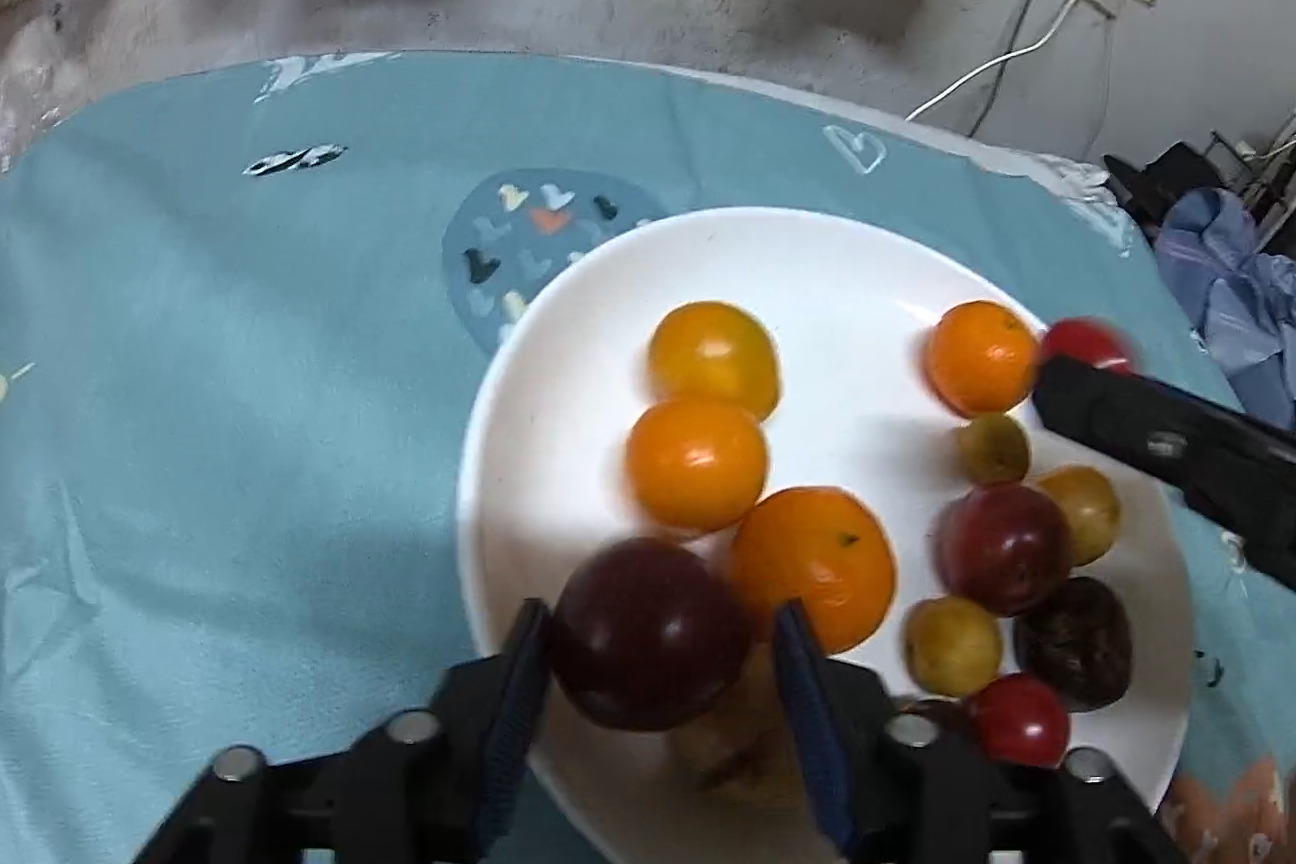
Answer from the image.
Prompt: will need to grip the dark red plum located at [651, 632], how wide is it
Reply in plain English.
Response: 35 mm or so.

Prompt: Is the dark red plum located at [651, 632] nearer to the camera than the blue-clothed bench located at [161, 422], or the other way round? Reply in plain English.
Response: The dark red plum.

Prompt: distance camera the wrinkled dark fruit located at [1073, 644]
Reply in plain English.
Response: Close to 150 mm.

